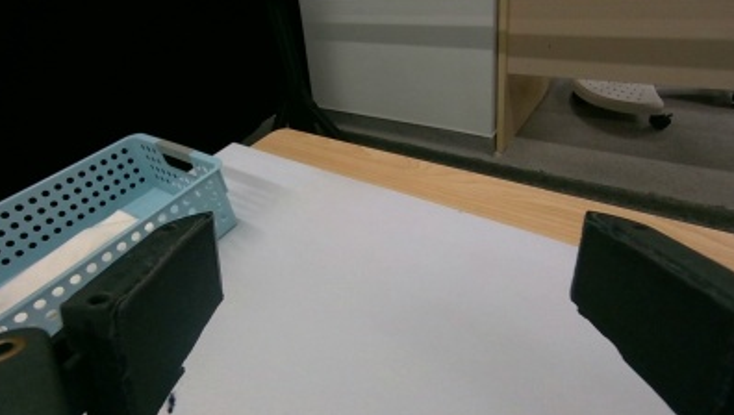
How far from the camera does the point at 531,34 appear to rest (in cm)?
124.1

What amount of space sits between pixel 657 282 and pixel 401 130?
66.13 inches

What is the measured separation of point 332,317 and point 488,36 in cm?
122.7

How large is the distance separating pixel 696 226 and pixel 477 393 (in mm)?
284

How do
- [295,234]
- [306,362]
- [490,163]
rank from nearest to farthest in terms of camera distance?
[306,362]
[295,234]
[490,163]

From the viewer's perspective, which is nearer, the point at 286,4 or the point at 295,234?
the point at 295,234

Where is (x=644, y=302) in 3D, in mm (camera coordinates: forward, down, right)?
(77, 18, 52)

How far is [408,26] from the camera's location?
4.643ft

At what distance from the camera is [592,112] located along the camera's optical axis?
65.04 inches

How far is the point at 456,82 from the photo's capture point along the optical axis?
1453mm

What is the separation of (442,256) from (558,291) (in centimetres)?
10.3

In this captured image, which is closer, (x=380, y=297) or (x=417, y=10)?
(x=380, y=297)

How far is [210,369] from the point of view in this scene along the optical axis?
331 millimetres

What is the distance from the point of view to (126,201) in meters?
0.55

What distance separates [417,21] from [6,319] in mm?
1384

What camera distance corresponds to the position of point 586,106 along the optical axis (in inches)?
66.66

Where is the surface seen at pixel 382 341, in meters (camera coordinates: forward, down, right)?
(0.325, 0.108, 0.013)

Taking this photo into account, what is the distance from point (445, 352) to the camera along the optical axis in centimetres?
30.9

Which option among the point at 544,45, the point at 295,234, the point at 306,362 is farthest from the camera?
the point at 544,45

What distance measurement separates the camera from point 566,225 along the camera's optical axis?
1.371 ft

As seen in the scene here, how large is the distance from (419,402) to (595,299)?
0.23m

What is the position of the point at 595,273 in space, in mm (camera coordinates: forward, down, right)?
(89, 14, 50)

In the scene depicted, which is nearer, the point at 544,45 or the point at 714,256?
the point at 714,256
